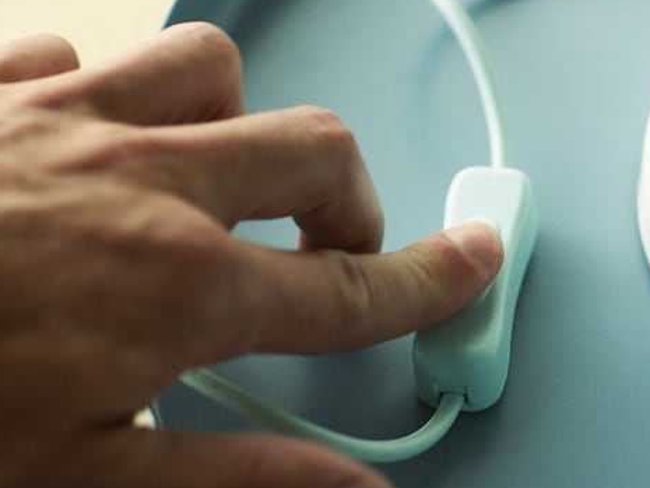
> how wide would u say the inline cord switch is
roughly 0.9 in
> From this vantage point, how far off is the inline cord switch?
roughly 19.0 in
